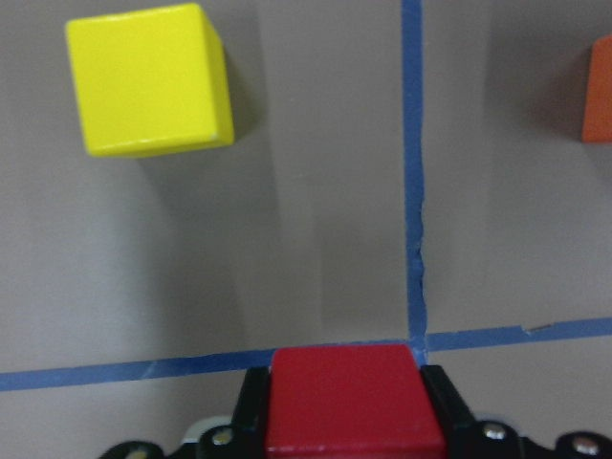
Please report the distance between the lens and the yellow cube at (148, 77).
15.4 centimeters.

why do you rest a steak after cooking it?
Resting lets the juices settle so less runs out when you cut it.

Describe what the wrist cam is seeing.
The camera looks down at a grey surface marked with blue tape lines. A yellow cube sits at the upper left, and part of an orange block shows at the right edge. At the bottom, a dark red block is between the black gripper fingers.

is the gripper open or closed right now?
Closed around a block

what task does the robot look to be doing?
It looks like it's picking and placing coloured blocks on a taped surface.

